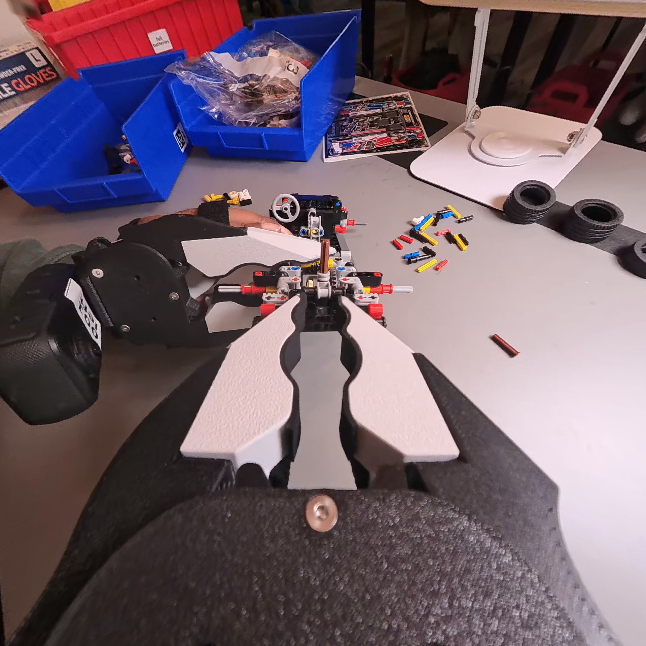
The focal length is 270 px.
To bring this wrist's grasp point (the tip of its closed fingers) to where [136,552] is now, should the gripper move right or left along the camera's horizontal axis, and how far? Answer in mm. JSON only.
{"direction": "left", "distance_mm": 31}

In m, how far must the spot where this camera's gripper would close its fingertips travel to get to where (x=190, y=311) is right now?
0.101

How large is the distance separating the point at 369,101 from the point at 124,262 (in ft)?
1.806

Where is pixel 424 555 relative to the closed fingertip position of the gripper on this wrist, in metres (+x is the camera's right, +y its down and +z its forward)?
(0.017, 0.053, -0.108)

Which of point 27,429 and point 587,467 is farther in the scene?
point 27,429

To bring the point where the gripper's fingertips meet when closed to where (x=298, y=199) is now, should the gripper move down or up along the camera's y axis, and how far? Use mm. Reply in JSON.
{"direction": "up", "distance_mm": 95}

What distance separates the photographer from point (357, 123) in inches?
18.48

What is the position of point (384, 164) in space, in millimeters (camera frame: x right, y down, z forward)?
(90, -233, 398)

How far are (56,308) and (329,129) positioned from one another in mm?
495

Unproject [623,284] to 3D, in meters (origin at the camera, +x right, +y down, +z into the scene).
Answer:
(0.278, -0.036, 0.251)

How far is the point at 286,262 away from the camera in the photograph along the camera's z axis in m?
0.187

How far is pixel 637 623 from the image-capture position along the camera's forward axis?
0.481ft

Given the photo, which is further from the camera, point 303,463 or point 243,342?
point 303,463

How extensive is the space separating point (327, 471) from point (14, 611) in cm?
23.0

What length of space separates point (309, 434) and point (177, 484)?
0.566ft

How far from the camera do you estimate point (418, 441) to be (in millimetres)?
66

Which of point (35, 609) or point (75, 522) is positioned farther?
point (75, 522)

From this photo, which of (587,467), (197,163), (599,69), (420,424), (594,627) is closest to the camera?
(594,627)

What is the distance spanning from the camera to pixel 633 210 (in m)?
0.294

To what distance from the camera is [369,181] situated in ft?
1.250

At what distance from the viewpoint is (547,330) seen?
0.238 metres

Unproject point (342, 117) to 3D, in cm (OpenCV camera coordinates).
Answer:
(3.4, -37.0, 48.7)

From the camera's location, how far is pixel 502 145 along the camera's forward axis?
1.189 feet

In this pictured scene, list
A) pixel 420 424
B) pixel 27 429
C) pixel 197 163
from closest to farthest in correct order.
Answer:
pixel 420 424 → pixel 27 429 → pixel 197 163

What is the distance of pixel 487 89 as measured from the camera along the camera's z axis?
5.572 feet

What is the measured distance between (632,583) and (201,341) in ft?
0.996

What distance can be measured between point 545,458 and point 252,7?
4346mm
